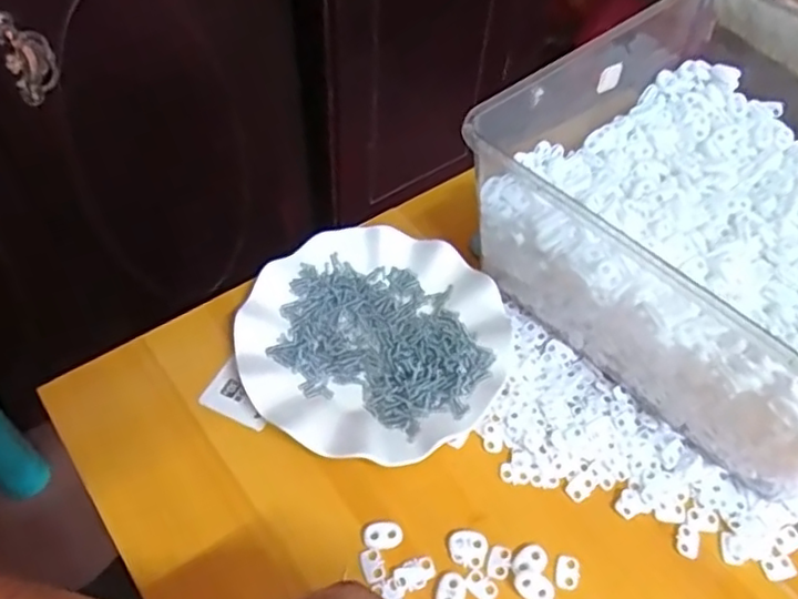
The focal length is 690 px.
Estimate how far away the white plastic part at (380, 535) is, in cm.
40.8
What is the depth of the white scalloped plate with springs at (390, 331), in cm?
47.9
